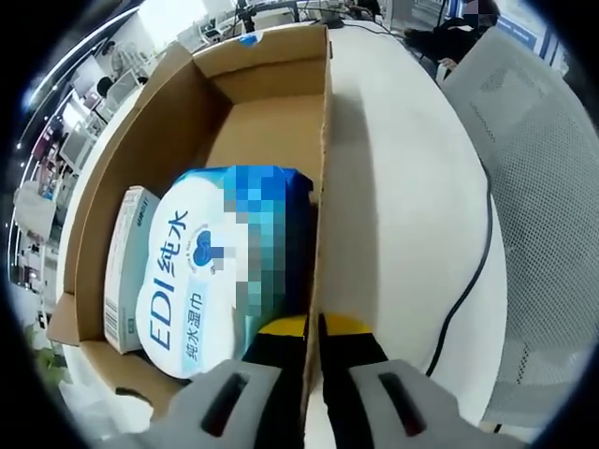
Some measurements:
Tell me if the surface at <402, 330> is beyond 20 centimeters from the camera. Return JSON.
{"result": false}

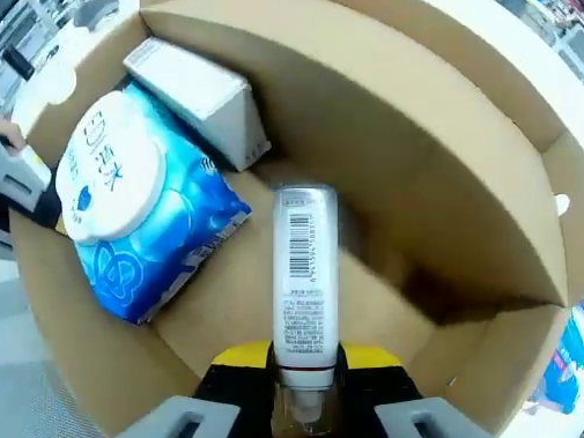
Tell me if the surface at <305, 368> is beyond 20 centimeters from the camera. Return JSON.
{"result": false}

